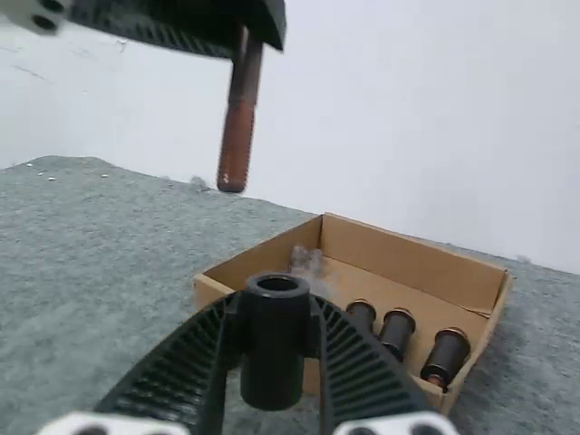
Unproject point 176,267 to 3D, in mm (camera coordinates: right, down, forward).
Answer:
(-104, 42, 348)

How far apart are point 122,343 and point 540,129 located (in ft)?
1.229

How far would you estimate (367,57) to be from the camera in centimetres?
41.1

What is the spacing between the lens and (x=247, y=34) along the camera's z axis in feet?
0.407

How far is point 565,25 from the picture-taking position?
0.331 m

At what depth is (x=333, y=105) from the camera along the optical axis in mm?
443

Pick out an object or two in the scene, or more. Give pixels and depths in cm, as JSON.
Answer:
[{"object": "black sleeve", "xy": [273, 357], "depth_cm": 11.4}]

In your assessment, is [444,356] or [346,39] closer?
[444,356]

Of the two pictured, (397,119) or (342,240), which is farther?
(397,119)

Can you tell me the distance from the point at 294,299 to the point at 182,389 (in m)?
0.038

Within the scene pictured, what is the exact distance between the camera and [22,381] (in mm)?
222

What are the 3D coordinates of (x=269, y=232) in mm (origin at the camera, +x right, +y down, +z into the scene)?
(-30, 15, 430)

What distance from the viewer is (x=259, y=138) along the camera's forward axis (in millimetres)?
500

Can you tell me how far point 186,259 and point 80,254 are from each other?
94 mm

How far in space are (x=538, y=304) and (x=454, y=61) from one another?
8.82 inches

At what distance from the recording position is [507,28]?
0.350 metres

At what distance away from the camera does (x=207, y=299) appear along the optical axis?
0.809 feet
